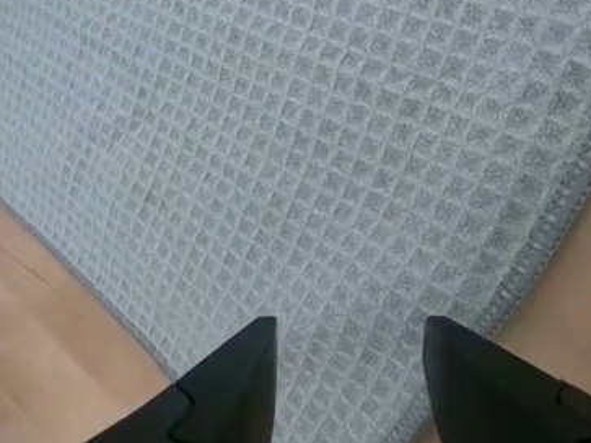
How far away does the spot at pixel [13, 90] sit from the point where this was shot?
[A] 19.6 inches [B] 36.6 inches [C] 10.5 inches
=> [C] 10.5 inches
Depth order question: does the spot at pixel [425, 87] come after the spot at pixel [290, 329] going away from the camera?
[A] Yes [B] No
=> [B] No
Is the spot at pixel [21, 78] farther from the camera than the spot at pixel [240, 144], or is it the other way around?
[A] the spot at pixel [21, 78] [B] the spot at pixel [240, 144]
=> [A] the spot at pixel [21, 78]
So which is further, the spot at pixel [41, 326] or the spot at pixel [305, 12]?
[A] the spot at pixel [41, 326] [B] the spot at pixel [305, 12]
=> [A] the spot at pixel [41, 326]
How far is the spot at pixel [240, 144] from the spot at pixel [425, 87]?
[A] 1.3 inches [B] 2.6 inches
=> [B] 2.6 inches
